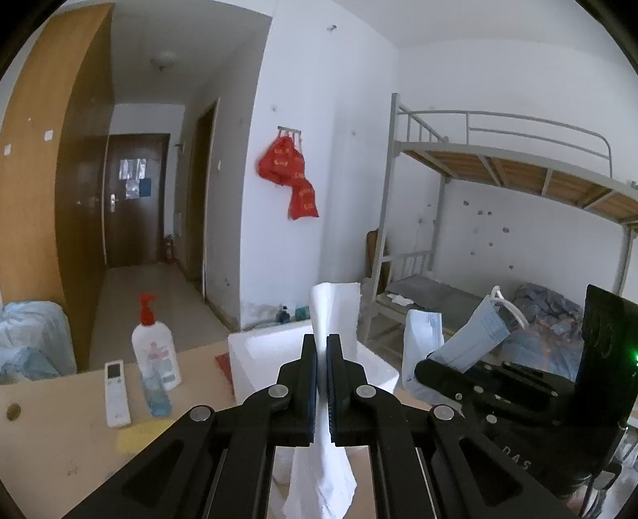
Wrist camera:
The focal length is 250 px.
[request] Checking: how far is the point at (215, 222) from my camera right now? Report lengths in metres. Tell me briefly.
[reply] The camera is 1.95 metres from the point at (215, 222).
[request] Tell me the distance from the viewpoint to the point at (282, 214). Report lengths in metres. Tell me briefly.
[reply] The point at (282, 214) sits about 1.77 metres away.
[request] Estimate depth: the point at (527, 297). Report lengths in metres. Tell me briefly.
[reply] Looks like 1.35 metres.
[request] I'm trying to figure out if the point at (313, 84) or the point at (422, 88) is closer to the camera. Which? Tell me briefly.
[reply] The point at (313, 84), by the look of it.
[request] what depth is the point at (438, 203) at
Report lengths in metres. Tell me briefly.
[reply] Roughly 2.14 metres from the viewpoint.
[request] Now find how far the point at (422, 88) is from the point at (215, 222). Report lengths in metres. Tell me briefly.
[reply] Roughly 2.37 metres in a straight line.
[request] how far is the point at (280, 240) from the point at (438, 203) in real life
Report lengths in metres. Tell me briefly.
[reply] 1.49 metres
